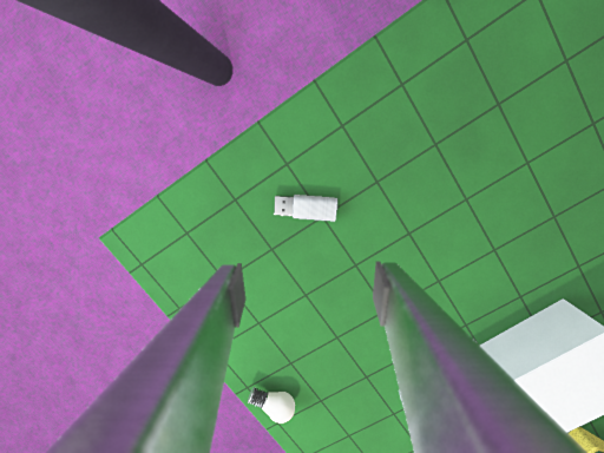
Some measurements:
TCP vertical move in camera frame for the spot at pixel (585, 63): Up
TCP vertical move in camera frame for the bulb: Down
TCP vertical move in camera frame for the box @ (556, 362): Down
